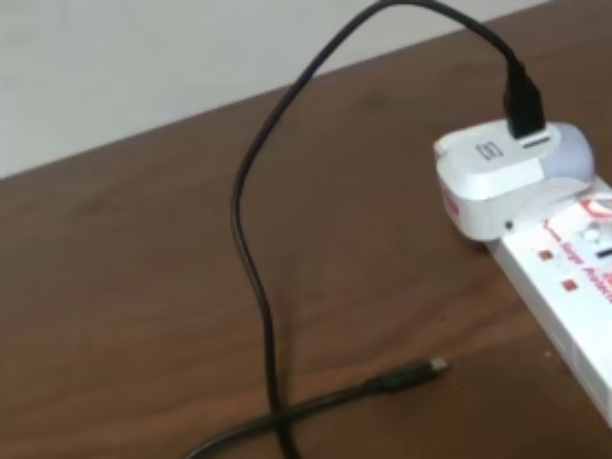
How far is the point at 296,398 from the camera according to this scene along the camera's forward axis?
328 mm

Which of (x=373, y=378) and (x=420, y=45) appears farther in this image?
(x=420, y=45)

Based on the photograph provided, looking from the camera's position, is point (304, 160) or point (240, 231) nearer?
point (240, 231)

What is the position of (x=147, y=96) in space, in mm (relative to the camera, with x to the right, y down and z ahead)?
(-131, -110, 586)

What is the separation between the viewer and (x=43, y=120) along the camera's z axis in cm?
58.6

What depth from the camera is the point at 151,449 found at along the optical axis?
32.7cm

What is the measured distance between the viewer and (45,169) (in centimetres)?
60.3

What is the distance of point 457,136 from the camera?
1.194ft

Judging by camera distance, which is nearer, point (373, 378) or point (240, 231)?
point (373, 378)

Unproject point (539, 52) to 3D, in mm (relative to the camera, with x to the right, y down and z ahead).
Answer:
(172, -131, 529)

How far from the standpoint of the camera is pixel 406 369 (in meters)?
0.320

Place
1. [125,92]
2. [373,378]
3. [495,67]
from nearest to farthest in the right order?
[373,378], [495,67], [125,92]

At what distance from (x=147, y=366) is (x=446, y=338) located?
0.497 feet

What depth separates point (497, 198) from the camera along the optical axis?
0.327m

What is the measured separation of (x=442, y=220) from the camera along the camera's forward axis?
0.401 meters

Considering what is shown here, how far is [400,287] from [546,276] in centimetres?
7.9

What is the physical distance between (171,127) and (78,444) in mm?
319

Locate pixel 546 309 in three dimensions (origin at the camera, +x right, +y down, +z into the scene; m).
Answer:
(0.099, 0.033, 0.303)

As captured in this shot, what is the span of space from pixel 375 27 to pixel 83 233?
0.290 meters

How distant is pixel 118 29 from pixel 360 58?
7.88 inches

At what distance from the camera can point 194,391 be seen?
34.9 cm

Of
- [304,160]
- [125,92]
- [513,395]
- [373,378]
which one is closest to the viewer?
[513,395]
